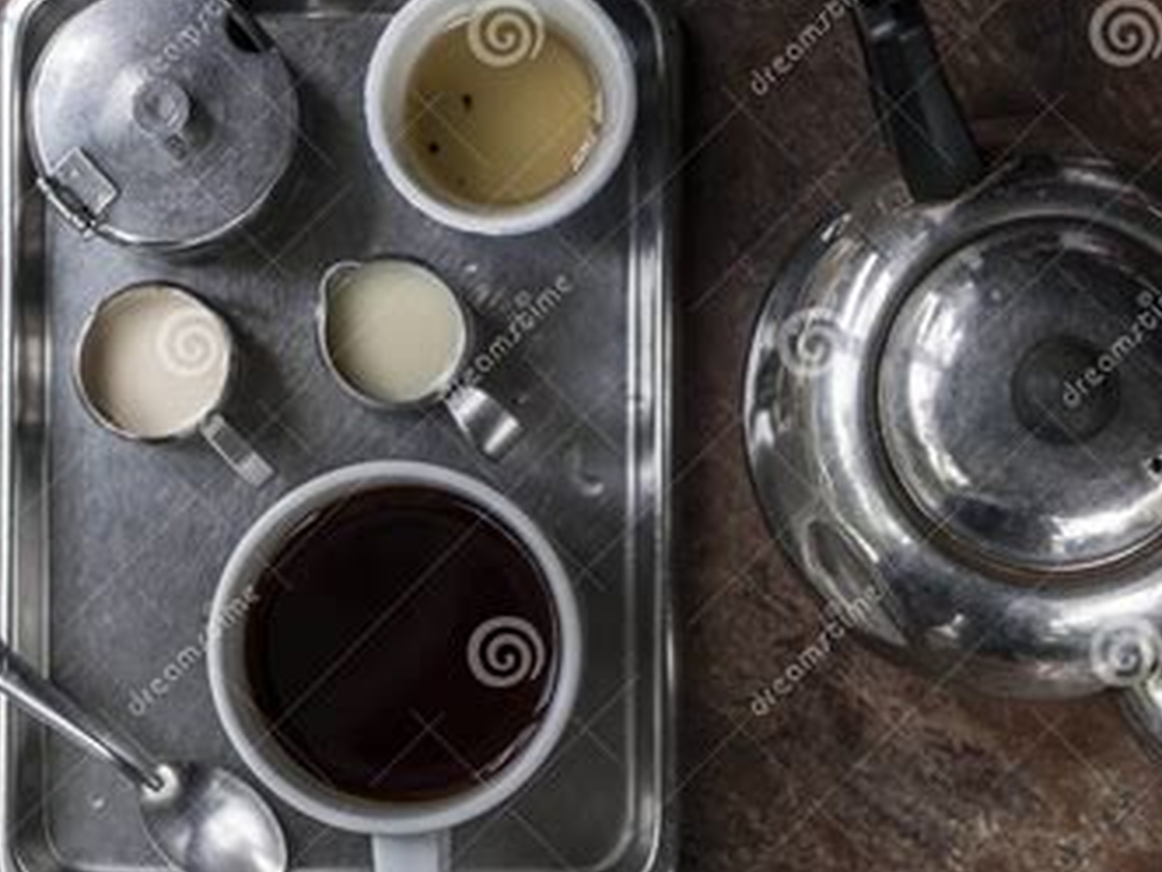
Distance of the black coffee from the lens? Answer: approximately 79.4 cm
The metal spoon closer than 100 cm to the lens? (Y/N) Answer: Y
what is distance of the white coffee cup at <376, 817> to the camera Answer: approximately 76.8 cm
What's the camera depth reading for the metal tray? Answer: approximately 82.4 cm
